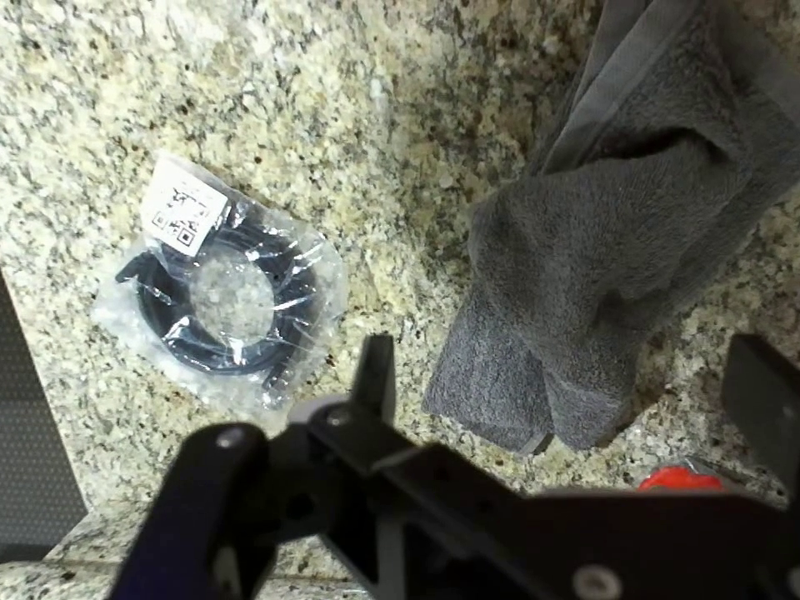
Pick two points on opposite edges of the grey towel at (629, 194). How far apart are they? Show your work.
True size ~ 31.5 cm
Opposite edges: (444, 415), (762, 37)
Size in pixels = sqrt((762 - 444)**2 + (415 - 37)**2) = 494 px
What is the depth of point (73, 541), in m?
0.522
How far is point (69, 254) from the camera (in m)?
0.479
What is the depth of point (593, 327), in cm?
34.0
